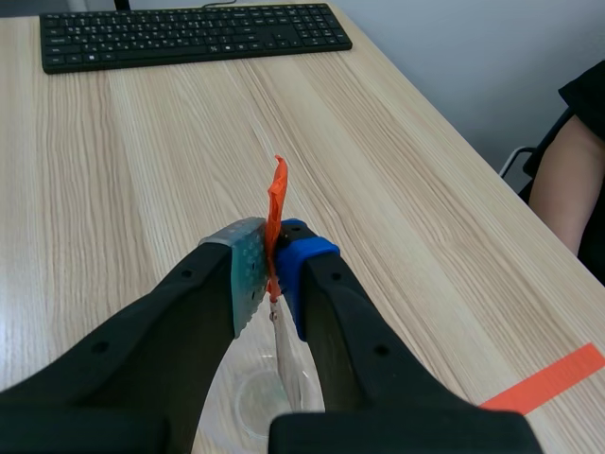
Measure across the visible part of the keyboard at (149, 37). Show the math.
True size ≈ 42.0 cm
Edge pixels: (40, 44), (341, 26)
Size in the image = sqrt((341 - 40)^2 + (44 - 26)^2) = 302 px
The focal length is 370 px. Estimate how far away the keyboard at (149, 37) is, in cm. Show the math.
Distance from the camera = focal length * true size / size in the image = 370 * 42.0 / 302 = 51.5 cm
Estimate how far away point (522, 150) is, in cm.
64.0
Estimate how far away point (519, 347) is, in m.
0.317
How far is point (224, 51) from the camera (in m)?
0.509
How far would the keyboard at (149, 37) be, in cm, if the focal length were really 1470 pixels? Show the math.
Distance from the camera = focal length * true size / size in the image = 1470 * 42.0 / 302 = 204.4 cm
